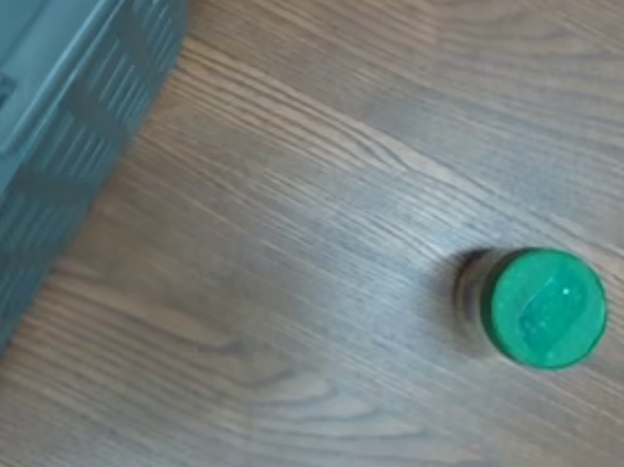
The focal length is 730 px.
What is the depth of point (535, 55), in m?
0.498
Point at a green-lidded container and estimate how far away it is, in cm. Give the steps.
Position in the image: (528, 290)
Edge pixels: (531, 250), (531, 367)
Apparent size = 367 - 250 = 117 px
Real size ≈ 6.3 cm
Distance = focal length × real size / apparent size = 730 × 6.3 / 117 = 39.3 cm
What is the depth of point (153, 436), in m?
0.451
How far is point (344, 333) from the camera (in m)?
0.468
